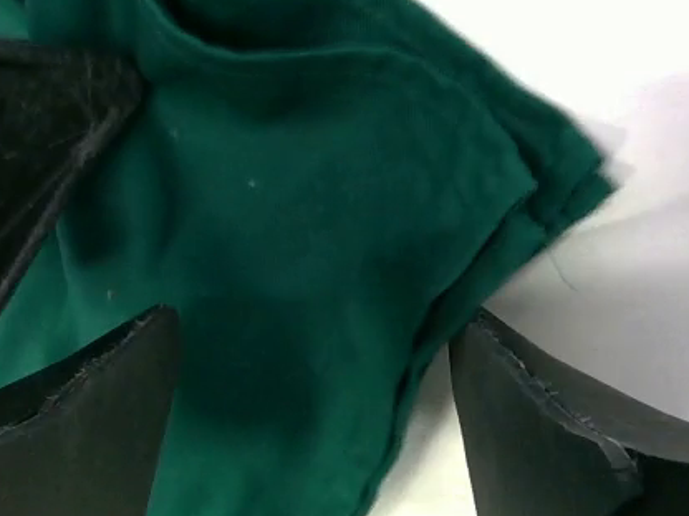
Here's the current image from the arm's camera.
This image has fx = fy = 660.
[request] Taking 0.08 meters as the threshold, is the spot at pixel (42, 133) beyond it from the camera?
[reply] yes
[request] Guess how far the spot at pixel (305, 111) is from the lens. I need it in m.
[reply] Depth: 0.143 meters.
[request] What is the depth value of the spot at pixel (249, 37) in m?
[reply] Somewhere near 0.143 meters.
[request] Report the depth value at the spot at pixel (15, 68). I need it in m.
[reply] It's roughly 0.132 meters from the lens.
